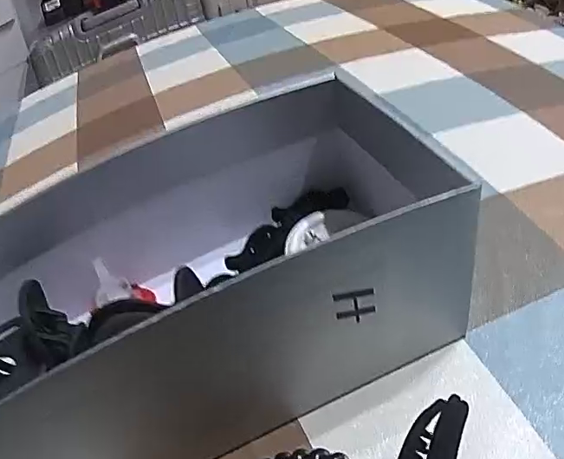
- Which is at a greater distance from the camera, pixel (319, 304) or pixel (124, 192)?
- pixel (124, 192)
- Which is at a greater distance from the camera, pixel (109, 41) or the grey open box at (241, 336)?
- pixel (109, 41)
- Which is at a greater distance from the camera, pixel (133, 381) or pixel (320, 347)?
- pixel (320, 347)
